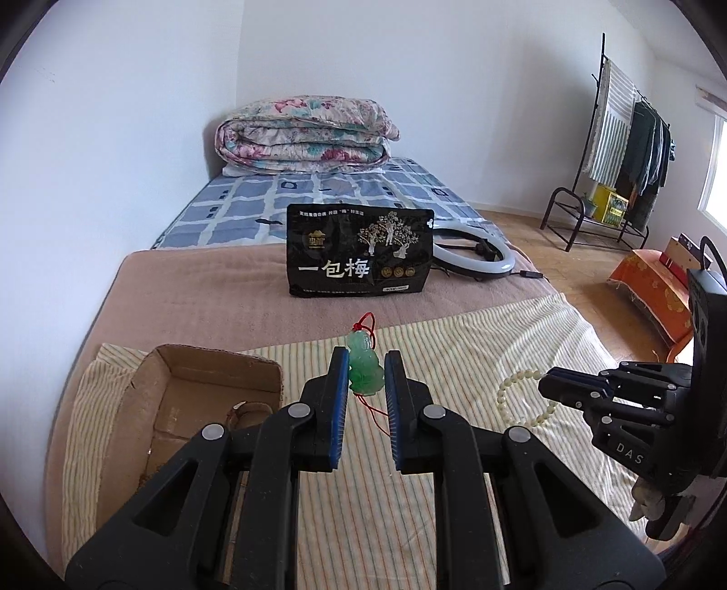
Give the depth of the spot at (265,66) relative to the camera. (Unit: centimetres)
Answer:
106cm
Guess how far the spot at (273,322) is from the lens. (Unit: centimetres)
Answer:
40cm
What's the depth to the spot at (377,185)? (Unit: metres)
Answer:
1.00m
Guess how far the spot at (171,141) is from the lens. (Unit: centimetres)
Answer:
60cm
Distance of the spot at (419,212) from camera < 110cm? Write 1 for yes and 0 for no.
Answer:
1
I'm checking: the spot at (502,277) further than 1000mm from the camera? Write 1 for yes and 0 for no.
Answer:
0
